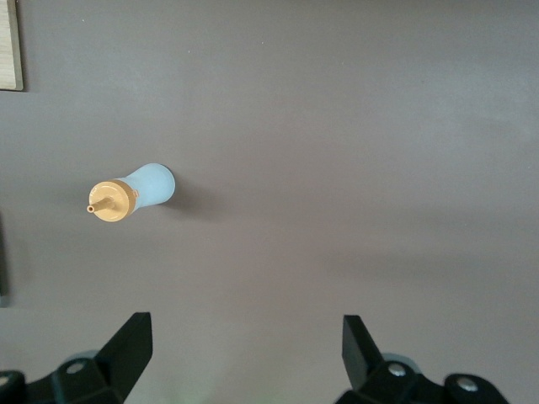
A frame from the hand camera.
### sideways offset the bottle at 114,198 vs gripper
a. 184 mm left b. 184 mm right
a

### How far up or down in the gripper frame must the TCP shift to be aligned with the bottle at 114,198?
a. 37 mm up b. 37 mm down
a

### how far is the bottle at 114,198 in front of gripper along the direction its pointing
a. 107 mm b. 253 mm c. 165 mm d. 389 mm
b

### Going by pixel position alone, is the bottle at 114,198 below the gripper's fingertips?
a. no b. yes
a

